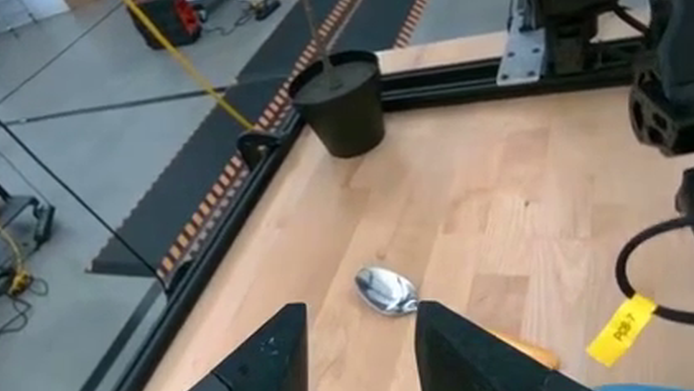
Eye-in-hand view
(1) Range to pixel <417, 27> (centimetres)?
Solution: It's about 294.5 cm away.
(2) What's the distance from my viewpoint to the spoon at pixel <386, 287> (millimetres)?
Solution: It's about 486 mm away.
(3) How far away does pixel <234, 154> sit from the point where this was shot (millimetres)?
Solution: 2611 mm.
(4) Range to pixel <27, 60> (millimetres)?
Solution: The camera is 5379 mm from pixel <27, 60>.
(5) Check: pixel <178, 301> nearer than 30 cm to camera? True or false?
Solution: False.
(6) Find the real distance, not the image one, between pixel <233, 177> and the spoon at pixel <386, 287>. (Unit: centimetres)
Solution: About 204.1 cm.
